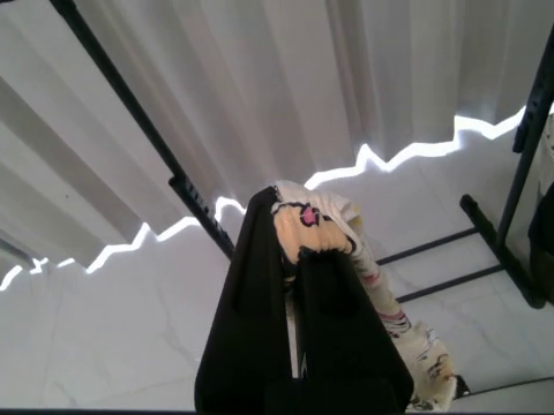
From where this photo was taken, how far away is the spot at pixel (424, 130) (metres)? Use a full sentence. Seen from the camera, the spot at pixel (424, 130) lies at a depth of 1.374 m.
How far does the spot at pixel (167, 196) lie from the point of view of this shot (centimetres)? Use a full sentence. The z-distance from the camera to the spot at pixel (167, 196) is 132.8 cm.
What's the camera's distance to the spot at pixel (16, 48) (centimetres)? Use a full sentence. The spot at pixel (16, 48) lies at roughly 84.3 cm from the camera.
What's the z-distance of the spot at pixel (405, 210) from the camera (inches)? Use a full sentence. The spot at pixel (405, 210) appears at a camera distance of 52.8 in.
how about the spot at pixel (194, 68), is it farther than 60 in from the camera No
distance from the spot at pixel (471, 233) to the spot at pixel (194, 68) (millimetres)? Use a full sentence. The direct distance between the spot at pixel (471, 233) and the spot at pixel (194, 68) works out to 980 mm.
